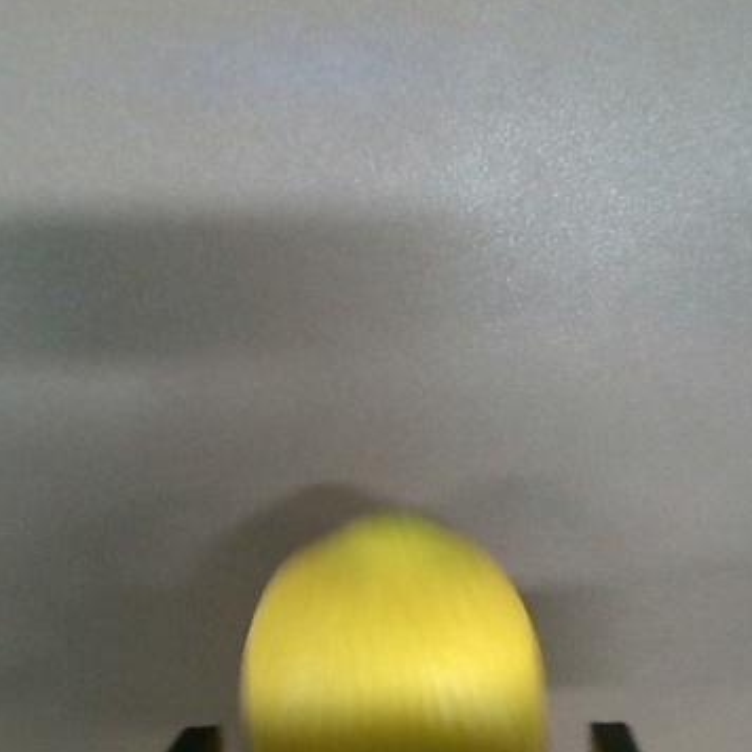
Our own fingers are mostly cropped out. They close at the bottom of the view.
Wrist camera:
What's the horizontal offset of the yellow lemon seen at (393, 681) from the tool tip in this view? In cm, please.
0.2 cm to the left
